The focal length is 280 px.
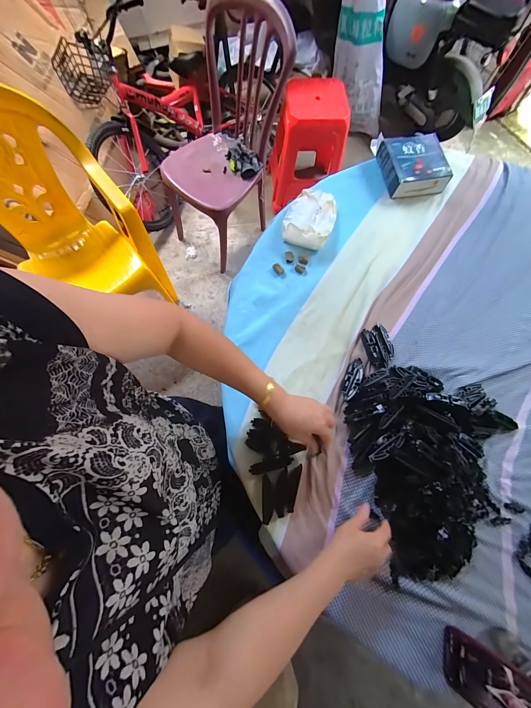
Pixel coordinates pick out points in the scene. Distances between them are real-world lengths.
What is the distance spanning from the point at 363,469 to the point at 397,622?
242mm

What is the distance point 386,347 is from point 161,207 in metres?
1.718

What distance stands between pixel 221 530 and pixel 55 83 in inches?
85.35

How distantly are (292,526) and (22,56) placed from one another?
2.182 metres

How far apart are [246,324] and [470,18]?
231.4 centimetres

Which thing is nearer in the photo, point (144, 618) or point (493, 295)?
point (144, 618)

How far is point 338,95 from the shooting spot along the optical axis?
4.513 ft

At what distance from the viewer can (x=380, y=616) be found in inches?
18.49

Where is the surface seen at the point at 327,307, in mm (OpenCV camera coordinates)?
(137, -103, 618)

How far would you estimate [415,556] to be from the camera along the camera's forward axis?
480 millimetres

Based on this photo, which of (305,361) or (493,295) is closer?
(305,361)

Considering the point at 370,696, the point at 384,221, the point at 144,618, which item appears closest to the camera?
the point at 144,618

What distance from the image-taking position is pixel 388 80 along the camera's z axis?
197.6cm

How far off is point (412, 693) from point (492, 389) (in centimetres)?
131.4

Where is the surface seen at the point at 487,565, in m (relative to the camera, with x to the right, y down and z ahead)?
(0.394, 0.374, 0.495)

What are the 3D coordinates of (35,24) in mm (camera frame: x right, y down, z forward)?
(-1080, -1550, 1316)

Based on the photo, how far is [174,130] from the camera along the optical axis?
76.12 inches

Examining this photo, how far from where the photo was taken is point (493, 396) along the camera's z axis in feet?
1.909

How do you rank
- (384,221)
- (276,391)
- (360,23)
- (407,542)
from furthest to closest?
(360,23)
(384,221)
(407,542)
(276,391)

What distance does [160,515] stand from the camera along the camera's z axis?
0.838 feet

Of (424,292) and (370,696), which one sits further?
(370,696)

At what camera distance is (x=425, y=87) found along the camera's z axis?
186.2 centimetres

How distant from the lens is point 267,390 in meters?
0.429
